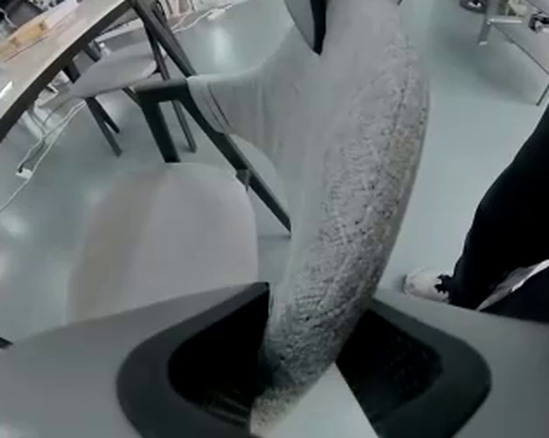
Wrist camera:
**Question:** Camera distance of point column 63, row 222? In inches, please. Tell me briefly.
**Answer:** Point column 63, row 222 has a depth from the camera of 46.5 in.

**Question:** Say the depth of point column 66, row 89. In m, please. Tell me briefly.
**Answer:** Along the camera's viewing axis, point column 66, row 89 is 1.918 m out.

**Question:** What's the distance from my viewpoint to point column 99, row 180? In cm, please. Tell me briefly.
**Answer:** Seen from the camera, point column 99, row 180 lies at a depth of 124.0 cm.

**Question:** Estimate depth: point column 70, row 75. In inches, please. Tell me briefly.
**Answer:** Measured from the camera, point column 70, row 75 is 35.4 in away.

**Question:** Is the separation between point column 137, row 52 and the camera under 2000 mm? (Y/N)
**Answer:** Y

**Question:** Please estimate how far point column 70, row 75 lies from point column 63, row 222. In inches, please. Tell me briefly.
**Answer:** The estimated distance from point column 63, row 222 to point column 70, row 75 is 28.5 in.

